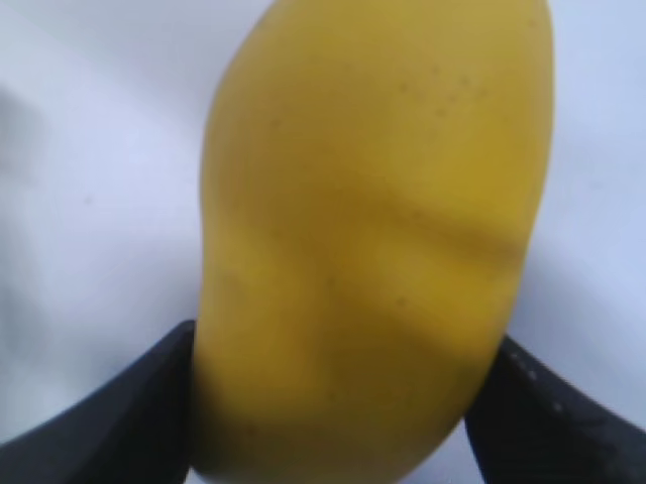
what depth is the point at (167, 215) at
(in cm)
I'd estimate 12.3 cm.

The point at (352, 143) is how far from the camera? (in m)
The point at (352, 143) sits about 0.073 m away.

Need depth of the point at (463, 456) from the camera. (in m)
0.136 m from the camera.

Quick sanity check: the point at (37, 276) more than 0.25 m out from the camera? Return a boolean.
false

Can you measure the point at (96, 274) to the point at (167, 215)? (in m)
Looks like 0.023 m.

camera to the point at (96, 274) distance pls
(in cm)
Somewhere near 12.4 cm.

